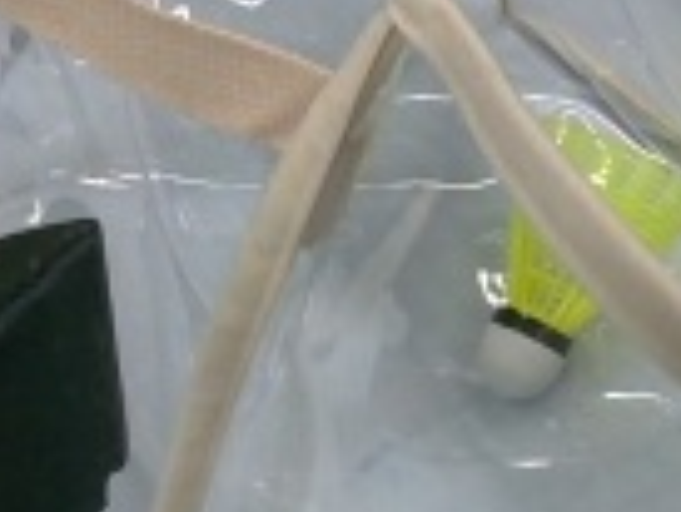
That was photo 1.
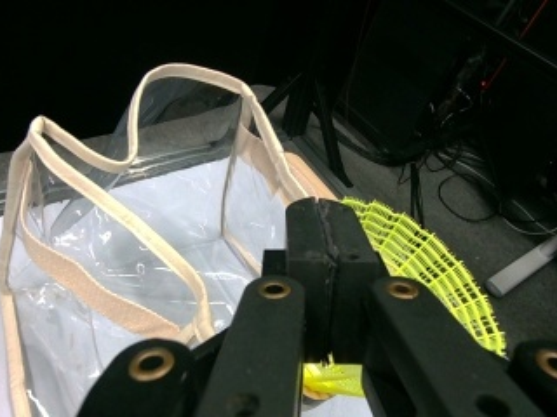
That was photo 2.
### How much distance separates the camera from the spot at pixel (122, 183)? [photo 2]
46.8 cm.

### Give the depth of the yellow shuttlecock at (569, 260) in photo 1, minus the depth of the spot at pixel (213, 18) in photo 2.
-102.1 cm.

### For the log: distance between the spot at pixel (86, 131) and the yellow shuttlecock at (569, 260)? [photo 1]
30.0 cm.

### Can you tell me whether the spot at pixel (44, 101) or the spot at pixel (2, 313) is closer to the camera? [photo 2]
The spot at pixel (2, 313).

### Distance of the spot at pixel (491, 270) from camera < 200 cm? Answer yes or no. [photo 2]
Yes.

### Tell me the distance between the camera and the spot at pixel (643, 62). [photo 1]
40.1 cm.

